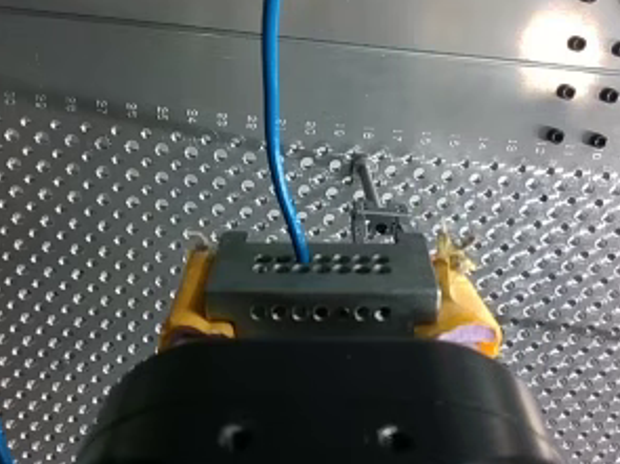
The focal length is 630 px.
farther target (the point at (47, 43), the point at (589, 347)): The point at (589, 347).
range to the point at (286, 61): 41 centimetres.
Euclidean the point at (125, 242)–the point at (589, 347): 37 centimetres.
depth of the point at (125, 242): 46 centimetres.
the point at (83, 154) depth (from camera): 44 centimetres.
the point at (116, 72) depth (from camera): 42 centimetres.
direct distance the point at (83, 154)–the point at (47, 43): 7 centimetres.
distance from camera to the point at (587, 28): 41 centimetres.
